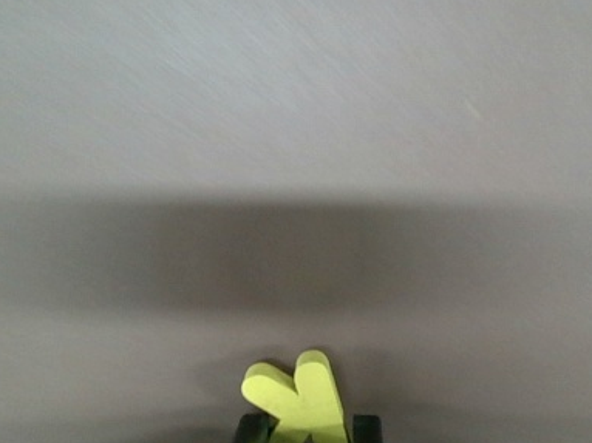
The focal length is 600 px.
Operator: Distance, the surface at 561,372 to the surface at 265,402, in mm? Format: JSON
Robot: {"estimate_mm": 86}
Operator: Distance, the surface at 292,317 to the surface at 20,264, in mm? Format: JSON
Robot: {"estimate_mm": 71}
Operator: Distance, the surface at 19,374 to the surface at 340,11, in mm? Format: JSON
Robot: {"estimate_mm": 127}
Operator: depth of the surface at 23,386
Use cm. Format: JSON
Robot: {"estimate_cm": 16.3}
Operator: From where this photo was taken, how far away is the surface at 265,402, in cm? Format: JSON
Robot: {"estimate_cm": 15.6}
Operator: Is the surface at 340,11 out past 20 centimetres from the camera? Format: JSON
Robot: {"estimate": false}
